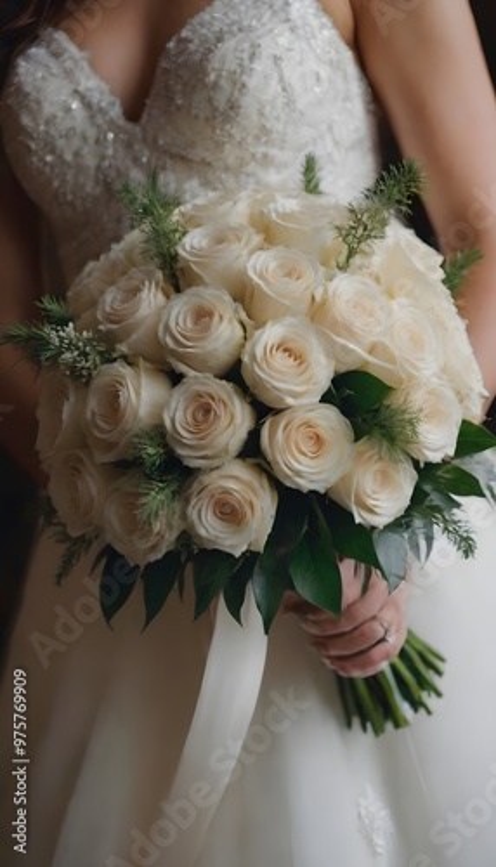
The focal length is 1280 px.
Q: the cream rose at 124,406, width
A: 7.0 cm
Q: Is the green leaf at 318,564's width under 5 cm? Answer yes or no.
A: yes
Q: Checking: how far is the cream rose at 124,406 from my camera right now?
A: 85.6 cm
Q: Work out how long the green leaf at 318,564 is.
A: 7.6 cm
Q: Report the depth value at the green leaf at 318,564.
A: 89.1 cm
